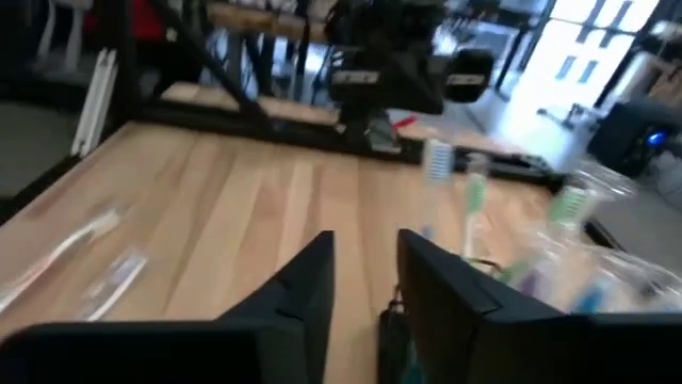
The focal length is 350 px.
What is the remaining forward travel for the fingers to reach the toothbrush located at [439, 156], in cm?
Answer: 12.7cm forward.
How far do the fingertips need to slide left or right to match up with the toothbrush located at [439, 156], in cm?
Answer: Just about 5.6cm to the right.
